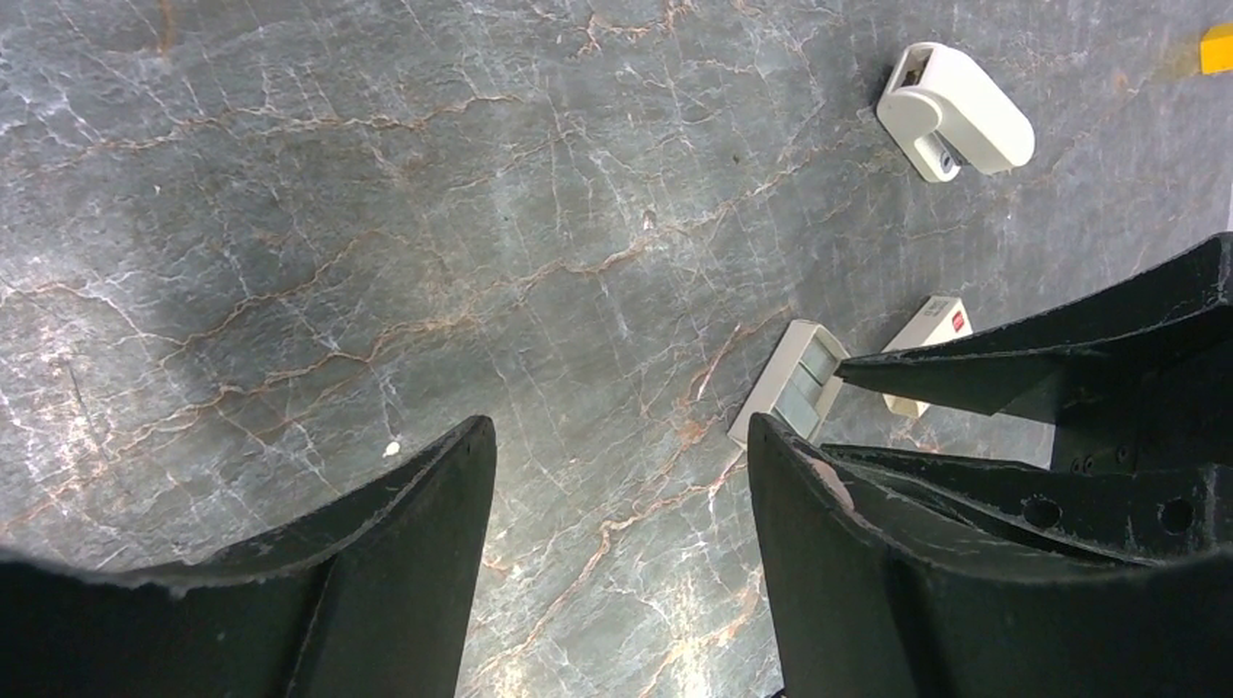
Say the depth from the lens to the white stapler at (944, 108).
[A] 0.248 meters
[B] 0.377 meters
A
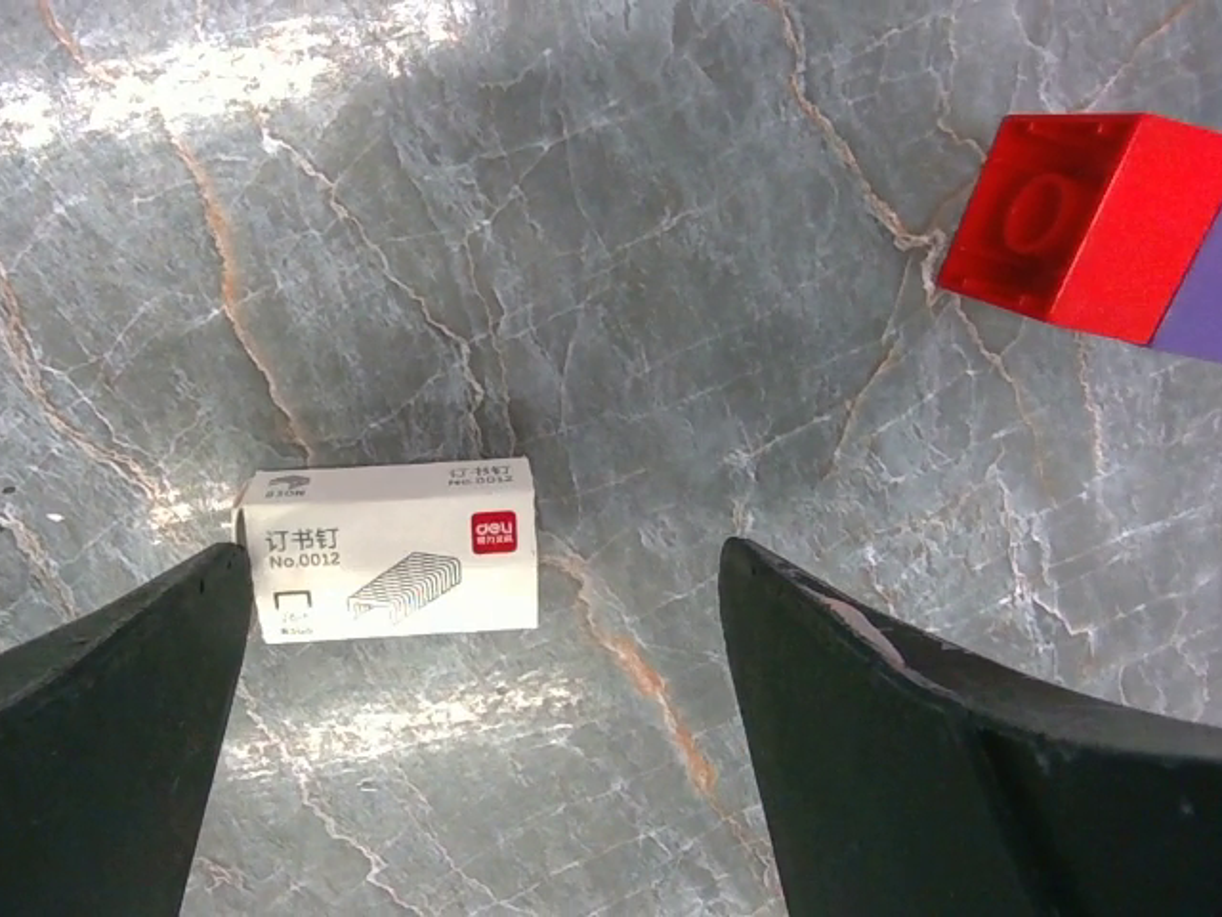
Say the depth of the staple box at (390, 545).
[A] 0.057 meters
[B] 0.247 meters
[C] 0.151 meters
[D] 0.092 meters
C
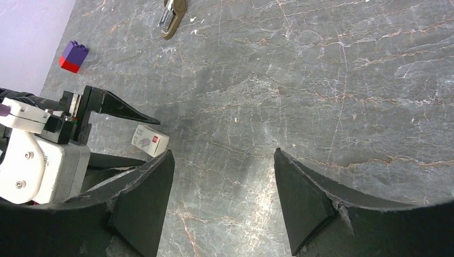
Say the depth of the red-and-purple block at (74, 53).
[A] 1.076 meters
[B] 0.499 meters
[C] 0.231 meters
B
